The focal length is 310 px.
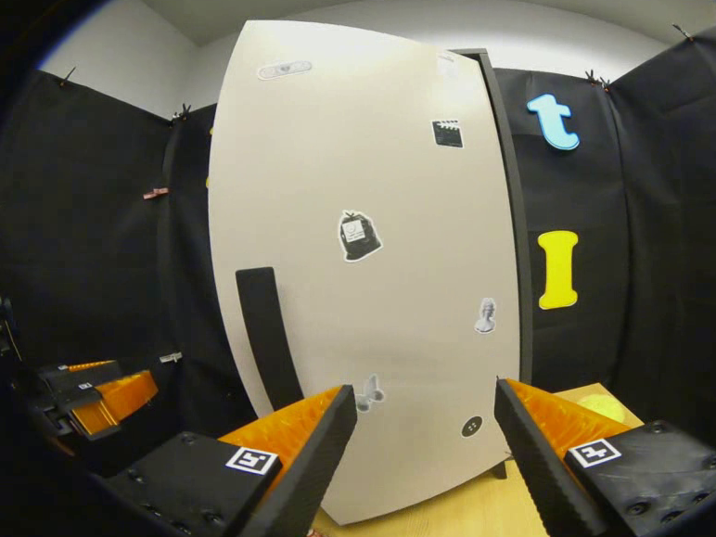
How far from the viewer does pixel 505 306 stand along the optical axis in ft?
1.123

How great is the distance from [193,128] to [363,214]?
104.0cm

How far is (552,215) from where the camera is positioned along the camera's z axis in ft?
2.554

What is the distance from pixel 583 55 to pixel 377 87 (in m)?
1.270

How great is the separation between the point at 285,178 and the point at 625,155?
1.128 meters

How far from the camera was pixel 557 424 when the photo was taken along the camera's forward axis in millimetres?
81

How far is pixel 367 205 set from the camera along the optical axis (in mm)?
265

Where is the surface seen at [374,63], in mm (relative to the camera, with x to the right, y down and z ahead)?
(5, -253, 255)

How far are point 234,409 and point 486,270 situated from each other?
3.328 ft

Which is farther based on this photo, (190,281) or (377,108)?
(190,281)

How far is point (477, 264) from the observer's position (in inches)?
12.57

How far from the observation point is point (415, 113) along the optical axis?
10.93 inches

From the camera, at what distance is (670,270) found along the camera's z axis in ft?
1.721

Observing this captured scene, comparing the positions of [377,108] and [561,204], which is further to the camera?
[561,204]

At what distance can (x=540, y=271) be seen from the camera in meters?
0.816

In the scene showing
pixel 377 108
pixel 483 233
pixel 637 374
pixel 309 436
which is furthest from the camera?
pixel 637 374

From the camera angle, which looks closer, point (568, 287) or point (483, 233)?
point (483, 233)

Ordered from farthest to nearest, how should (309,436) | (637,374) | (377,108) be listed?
(637,374), (377,108), (309,436)

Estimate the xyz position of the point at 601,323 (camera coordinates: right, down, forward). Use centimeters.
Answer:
(85.0, 24.3, 78.6)

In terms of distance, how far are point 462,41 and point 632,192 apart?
927 mm

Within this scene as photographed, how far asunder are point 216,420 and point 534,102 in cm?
170.2

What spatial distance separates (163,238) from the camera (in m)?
0.867

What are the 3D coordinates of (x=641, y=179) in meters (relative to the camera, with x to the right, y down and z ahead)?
(0.916, -0.330, 0.604)
